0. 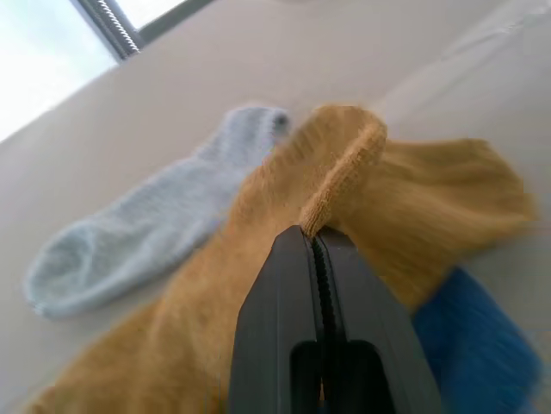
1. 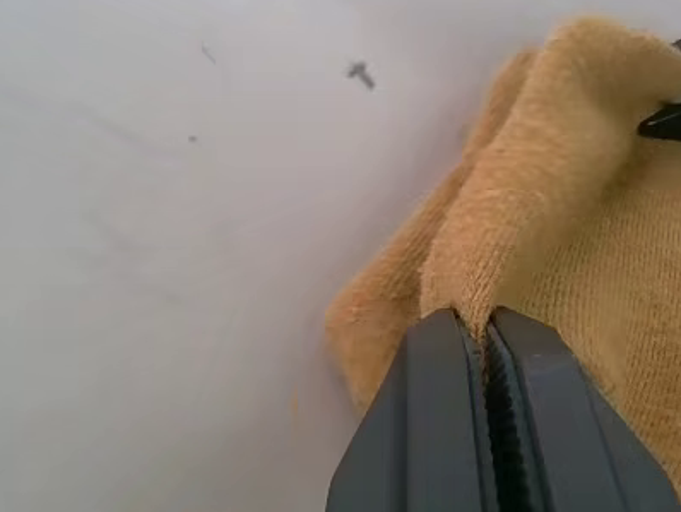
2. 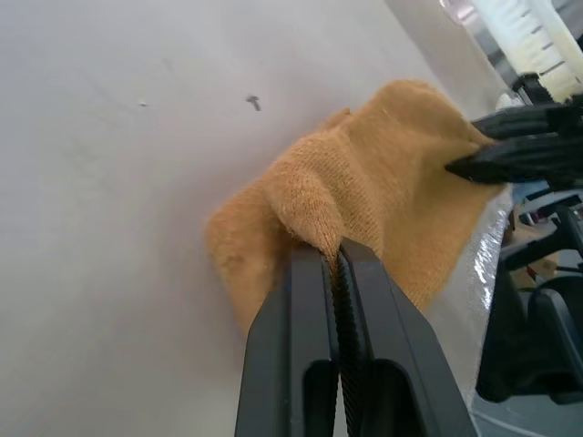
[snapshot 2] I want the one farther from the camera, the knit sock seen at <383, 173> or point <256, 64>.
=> Point <256, 64> is deeper.
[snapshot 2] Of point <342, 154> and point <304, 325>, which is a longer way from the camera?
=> The more distant is point <342, 154>.
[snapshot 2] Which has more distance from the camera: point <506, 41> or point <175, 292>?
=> It's point <506, 41>.
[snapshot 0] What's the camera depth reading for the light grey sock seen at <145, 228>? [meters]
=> 0.217 m or so.
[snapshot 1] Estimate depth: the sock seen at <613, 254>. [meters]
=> Depth: 0.141 m.
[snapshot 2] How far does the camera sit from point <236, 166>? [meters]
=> 0.143 m, roughly.
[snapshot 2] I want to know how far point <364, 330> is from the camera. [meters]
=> Close to 0.065 m.
